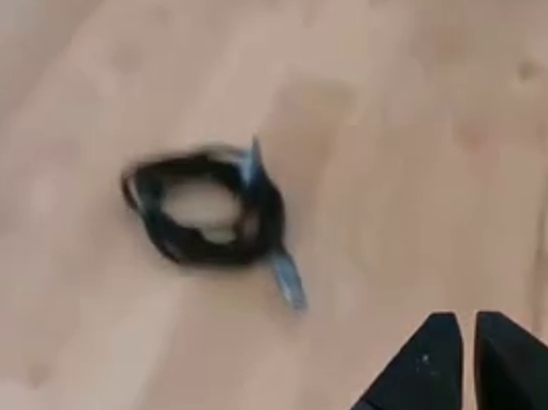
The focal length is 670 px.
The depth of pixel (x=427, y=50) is 0.486 meters.
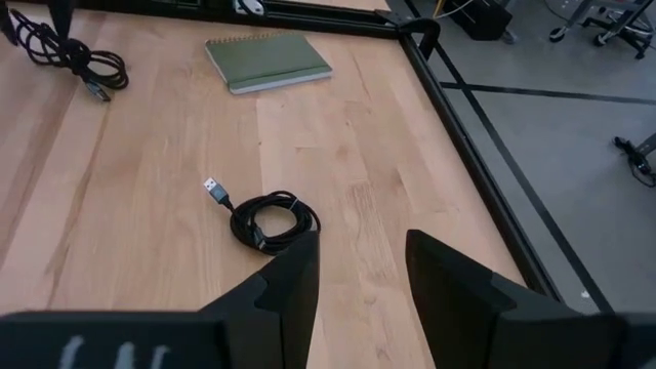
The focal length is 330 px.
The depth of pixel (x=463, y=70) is 2.320 meters.
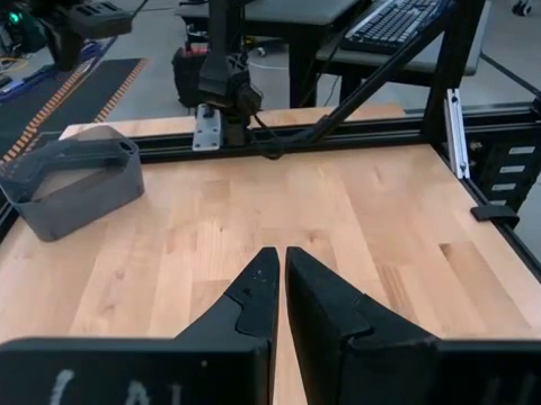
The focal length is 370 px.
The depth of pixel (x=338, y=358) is 0.063 meters.
